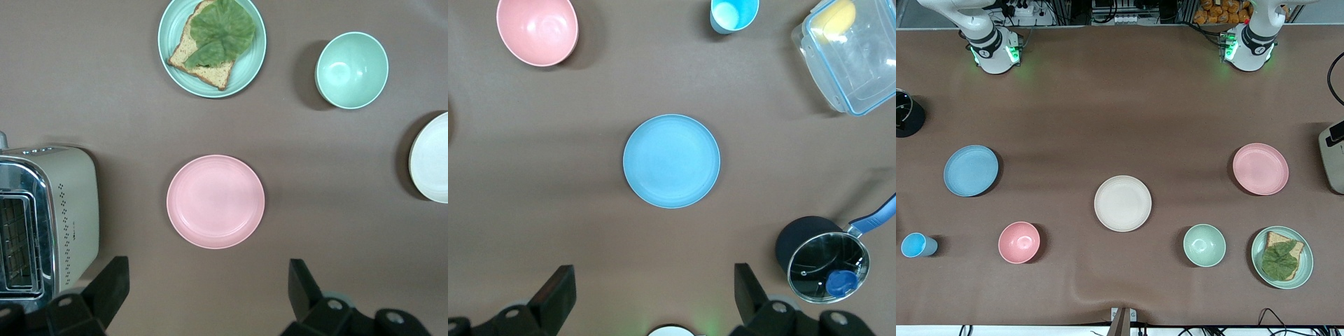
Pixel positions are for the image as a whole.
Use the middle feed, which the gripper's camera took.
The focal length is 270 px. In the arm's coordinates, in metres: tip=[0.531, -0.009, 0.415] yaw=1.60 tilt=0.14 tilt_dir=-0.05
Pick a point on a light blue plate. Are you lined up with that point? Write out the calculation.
Light blue plate: at (671, 161)
Where the gripper would land: (669, 145)
Error right in the picture ≈ 0.004 m
Error up in the picture ≈ -0.034 m
Picture right, in the arm's axes = (cos(yaw), sin(yaw)) = (cos(1.60), sin(1.60)) = (-0.029, 1.000)
Picture up, in the arm's axes = (-sin(yaw), cos(yaw)) = (-1.000, -0.029)
Move = error right · picture right + error up · picture up = 0.004 · (-0.029, 1.000) + (-0.034) · (-1.000, -0.029) = (0.034, 0.005) m
Goal = tip + move = (0.531, -0.009) + (0.034, 0.005) = (0.565, -0.004) m
Distance to move = √(0.034² + 0.005²) = 0.034 m
Lined up (within 0.02 m)? 0.034 ≥ 0.02, so no
